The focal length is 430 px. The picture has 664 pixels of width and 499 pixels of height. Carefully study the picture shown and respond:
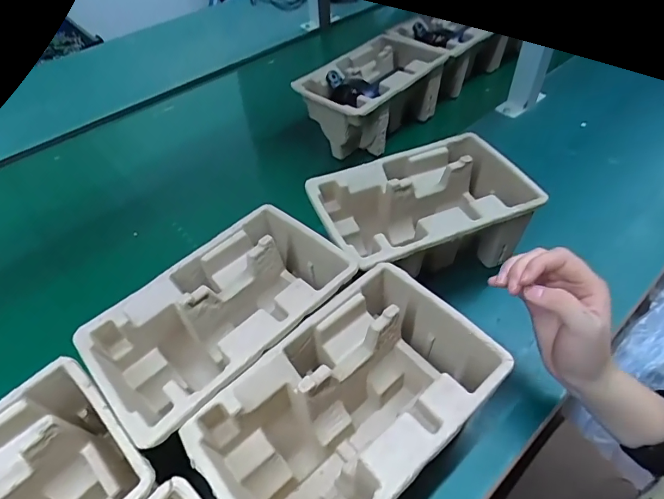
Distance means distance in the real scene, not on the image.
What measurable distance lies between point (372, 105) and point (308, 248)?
0.254 metres

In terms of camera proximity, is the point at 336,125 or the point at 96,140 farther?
the point at 96,140

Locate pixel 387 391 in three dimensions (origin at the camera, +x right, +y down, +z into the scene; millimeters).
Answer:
(52, 134, 404)

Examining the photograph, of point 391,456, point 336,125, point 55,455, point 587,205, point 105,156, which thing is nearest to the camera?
point 391,456

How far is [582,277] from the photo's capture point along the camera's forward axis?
0.356 meters

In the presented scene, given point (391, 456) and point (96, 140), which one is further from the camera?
point (96, 140)

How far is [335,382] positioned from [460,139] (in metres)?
0.333

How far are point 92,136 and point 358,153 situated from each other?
0.440 meters

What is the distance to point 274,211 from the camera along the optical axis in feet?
1.490

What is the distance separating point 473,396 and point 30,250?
1.957ft

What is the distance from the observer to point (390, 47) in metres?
0.691

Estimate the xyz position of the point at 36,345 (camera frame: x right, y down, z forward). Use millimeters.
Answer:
(-396, 129, 573)

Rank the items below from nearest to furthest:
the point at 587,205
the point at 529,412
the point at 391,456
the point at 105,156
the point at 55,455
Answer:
the point at 391,456
the point at 55,455
the point at 529,412
the point at 105,156
the point at 587,205

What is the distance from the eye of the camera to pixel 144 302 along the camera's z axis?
0.396 metres

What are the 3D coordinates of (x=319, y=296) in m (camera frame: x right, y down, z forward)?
(-0.011, 0.040, 0.370)

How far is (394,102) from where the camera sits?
2.028 ft

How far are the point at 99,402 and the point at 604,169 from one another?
98.2 cm

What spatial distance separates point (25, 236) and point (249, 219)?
36.1cm

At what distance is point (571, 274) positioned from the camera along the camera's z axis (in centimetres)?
35.8

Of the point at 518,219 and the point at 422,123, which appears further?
the point at 422,123

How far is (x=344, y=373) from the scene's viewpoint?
1.190ft

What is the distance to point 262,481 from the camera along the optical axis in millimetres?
348

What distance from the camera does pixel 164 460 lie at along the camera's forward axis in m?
0.305
